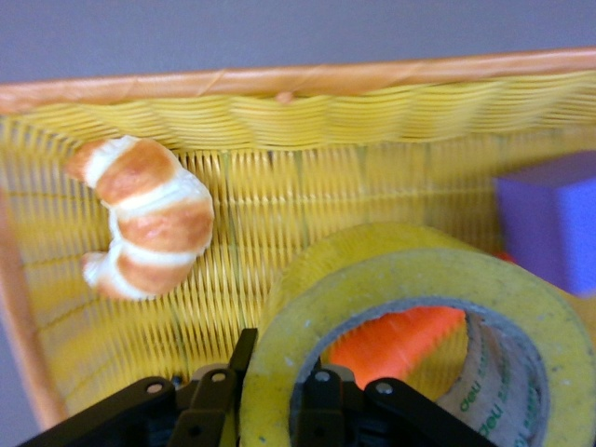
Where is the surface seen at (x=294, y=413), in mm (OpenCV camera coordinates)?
(-2, 60, 116)

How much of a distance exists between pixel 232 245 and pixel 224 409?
155 mm

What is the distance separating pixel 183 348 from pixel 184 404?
6.51 inches

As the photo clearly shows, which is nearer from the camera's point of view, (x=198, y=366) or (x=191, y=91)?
(x=191, y=91)

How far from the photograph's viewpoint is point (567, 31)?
218 millimetres

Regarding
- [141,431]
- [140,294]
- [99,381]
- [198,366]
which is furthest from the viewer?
[198,366]

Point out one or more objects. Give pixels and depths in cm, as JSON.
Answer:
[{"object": "tape", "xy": [419, 279], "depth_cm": 10.7}, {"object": "tray", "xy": [279, 80], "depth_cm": 16.7}, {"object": "carrot", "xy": [400, 340], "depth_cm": 22.2}, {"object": "croissant", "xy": [150, 213], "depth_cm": 19.3}, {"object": "purple block", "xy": [549, 219], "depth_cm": 19.0}]

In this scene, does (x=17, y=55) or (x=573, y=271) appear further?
(x=17, y=55)

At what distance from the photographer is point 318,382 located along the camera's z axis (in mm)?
116

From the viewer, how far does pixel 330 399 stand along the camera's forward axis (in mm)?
106

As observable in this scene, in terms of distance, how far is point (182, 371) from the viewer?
268 mm

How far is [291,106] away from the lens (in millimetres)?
183

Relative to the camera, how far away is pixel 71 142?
20.4 cm

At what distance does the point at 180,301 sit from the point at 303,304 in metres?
0.169

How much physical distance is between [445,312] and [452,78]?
135 mm

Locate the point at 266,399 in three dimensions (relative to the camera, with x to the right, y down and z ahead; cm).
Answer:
(-1.1, 5.5, 11.5)

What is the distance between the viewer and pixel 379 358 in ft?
0.726

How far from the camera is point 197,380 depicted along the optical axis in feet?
0.402
